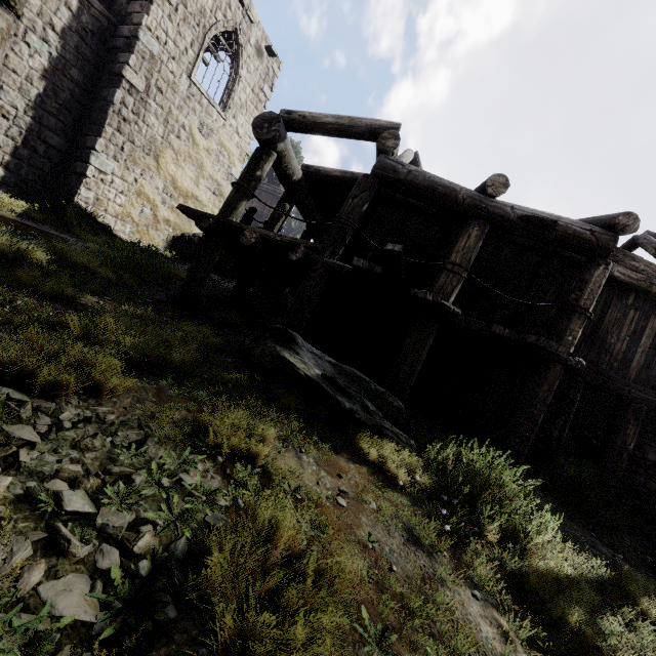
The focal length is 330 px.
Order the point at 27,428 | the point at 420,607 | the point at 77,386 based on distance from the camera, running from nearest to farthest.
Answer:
the point at 27,428, the point at 420,607, the point at 77,386

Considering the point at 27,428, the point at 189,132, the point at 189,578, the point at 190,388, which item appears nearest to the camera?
the point at 189,578

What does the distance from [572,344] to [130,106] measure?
547 inches

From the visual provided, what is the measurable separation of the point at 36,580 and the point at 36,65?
44.3 feet

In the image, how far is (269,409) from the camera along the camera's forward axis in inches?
166

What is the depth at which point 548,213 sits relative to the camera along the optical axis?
5977mm

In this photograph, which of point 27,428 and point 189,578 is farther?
point 27,428

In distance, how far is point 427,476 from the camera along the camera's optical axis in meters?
4.16

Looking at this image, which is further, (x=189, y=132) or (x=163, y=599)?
(x=189, y=132)

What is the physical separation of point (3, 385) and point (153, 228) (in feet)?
38.6

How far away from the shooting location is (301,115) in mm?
6715

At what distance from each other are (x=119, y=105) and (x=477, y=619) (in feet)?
47.0

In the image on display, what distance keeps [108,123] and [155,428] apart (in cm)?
1159

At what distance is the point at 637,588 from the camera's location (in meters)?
3.87

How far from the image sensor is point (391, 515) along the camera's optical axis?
10.9ft

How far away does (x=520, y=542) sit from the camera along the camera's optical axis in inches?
146

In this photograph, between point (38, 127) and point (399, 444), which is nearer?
point (399, 444)

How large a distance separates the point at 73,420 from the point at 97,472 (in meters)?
0.60

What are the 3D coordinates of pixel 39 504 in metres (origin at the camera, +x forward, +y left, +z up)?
(1.80, 1.58, -0.97)

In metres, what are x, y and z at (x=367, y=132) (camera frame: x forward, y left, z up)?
(6.64, -0.80, 3.96)

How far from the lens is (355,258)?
5.38 metres

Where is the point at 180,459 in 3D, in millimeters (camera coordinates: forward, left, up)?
(2584, 1159, -1038)

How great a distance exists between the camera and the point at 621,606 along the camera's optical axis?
3.62 m
